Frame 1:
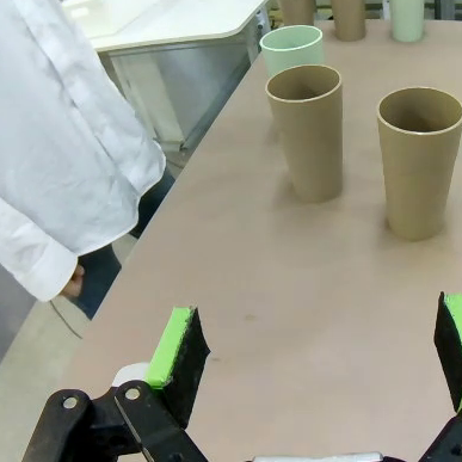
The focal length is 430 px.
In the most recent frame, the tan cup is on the right.
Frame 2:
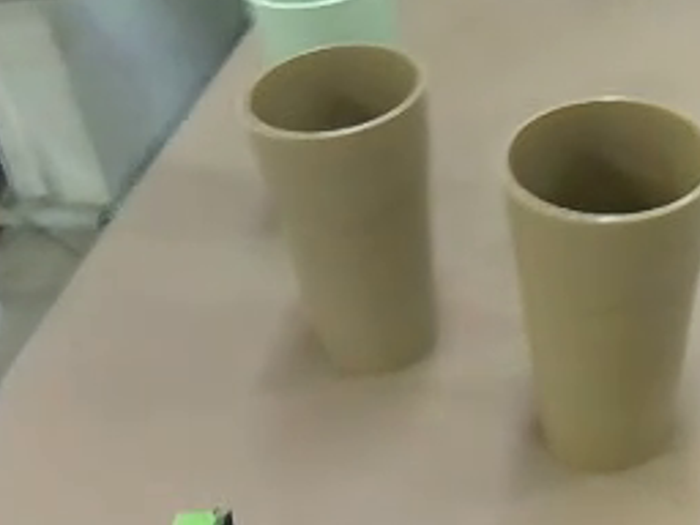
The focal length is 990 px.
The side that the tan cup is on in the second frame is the right.
